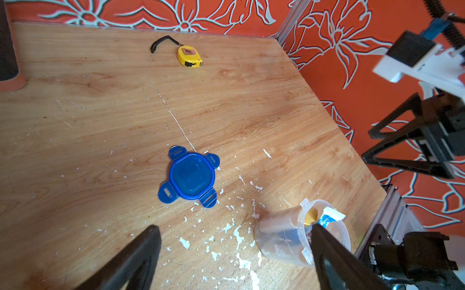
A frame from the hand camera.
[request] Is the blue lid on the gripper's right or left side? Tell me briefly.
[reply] The blue lid? left.
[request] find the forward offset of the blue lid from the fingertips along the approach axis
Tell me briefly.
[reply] 17.1 cm forward.
